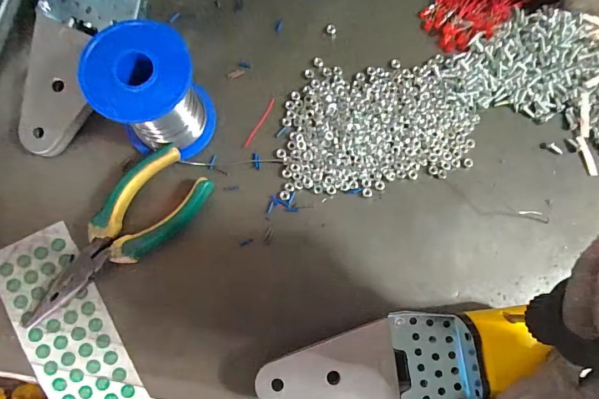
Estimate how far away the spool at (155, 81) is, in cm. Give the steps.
Opposite edges: (146, 19), (146, 152)
Physical size parallel to the image plane ≈ 8.9 cm
Apparent size = 152 - 19 = 133 px
Focal length ≈ 380 px
Distance = focal length · physical size / apparent size = 380 · 8.9 / 133 = 25.4 cm
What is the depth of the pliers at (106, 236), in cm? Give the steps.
Opposite edges: (21, 318), (179, 160)
Physical size parallel to the image plane ≈ 15.6 cm
Apparent size = √((179 - 21)² + (318 - 160)²) = 223 px
Distance = focal length · physical size / apparent size = 380 · 15.6 / 223 = 26.6 cm
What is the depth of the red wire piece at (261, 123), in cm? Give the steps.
Opposite edges: (275, 99), (244, 148)
Physical size parallel to the image plane ≈ 4.4 cm
Apparent size = √((275 - 244)² + (148 - 99)²) = 58 px
Distance = focal length · physical size / apparent size = 380 · 4.4 / 58 = 28.8 cm
